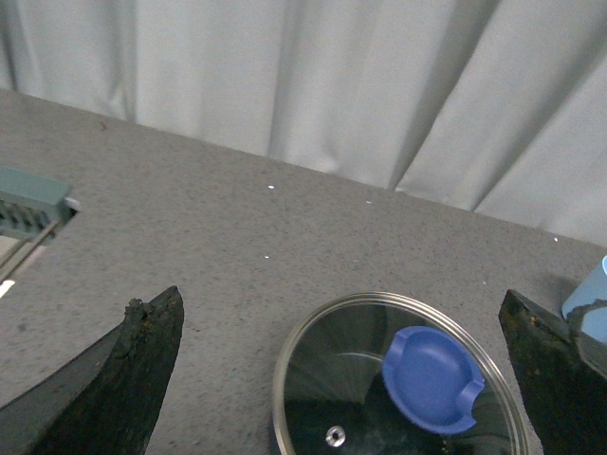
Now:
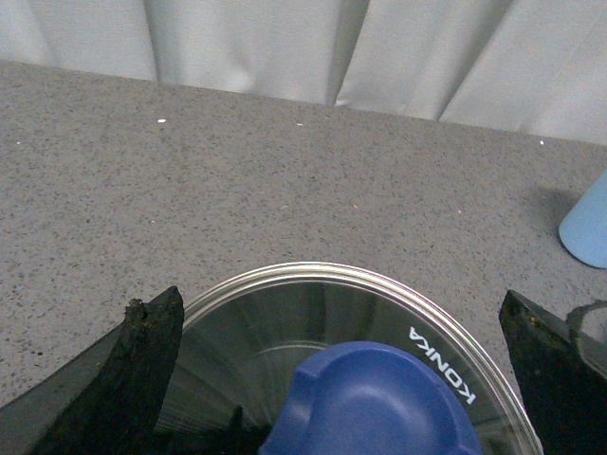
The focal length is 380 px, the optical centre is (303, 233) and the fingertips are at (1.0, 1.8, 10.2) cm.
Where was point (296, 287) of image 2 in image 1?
[367, 308]
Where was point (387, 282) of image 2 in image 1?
[430, 310]
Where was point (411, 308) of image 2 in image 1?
[447, 329]
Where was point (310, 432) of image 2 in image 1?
[401, 364]
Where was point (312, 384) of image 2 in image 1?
[403, 341]
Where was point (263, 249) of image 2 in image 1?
[340, 288]
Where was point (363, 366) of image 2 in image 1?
[426, 339]
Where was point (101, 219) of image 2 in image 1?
[232, 250]
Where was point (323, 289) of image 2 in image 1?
[386, 312]
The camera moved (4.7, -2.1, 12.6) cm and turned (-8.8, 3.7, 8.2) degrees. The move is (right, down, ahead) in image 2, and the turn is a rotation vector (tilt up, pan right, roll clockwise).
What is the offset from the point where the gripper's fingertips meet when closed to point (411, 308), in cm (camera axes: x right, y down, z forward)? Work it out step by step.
In image 1: (447, 329)
Lens distortion: small
With the camera's turn undone = (447, 329) rotated by (8.8, -3.7, -8.2) degrees = (424, 249)
Parallax in y = 249 - 308 = -59 px
Pixels from centre = 249 - 233 = 16 px
Depth = (focal length * move down - pixels from centre * move ahead) / parallax = (380 * (-2.1) - 16 * 12.6) / (-59) = (-798 - 201.6) / (-59) = -999.6 / (-59) = 16.9 cm
Right of the camera = (x - centre x) * depth / focal length = (411 - 303) * 16.9 / 380 = 4.8 cm
Down from the camera = (y - centre y) * depth / focal length = (308 - 233) * 16.9 / 380 = 3.3 cm
Offset = (right, down, depth) - fingertips = (4.8, 3.3, 16.9) - (1.0, 1.8, 10.2) = (3.8, 1.5, 6.7) cm
Between the fingers? no
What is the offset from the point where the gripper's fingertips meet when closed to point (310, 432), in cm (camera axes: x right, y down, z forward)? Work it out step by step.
In image 1: (401, 364)
Lens distortion: small
With the camera's turn undone = (401, 364) rotated by (8.8, -3.7, -8.2) degrees = (385, 288)
Parallax in y = 288 - 432 = -144 px
Pixels from centre = 288 - 233 = 55 px
Depth = (focal length * move down - pixels from centre * move ahead) / parallax = (380 * (-2.1) - 55 * 12.6) / (-144) = (-798 - 693) / (-144) = -1491 / (-144) = 10.4 cm
Right of the camera = (x - centre x) * depth / focal length = (310 - 303) * 10.4 / 380 = 0.2 cm
Down from the camera = (y - centre y) * depth / focal length = (432 - 233) * 10.4 / 380 = 5.4 cm
Offset = (right, down, depth) - fingertips = (0.2, 5.4, 10.4) - (1.0, 1.8, 10.2) = (-0.8, 3.6, 0.2) cm
Between the fingers? no
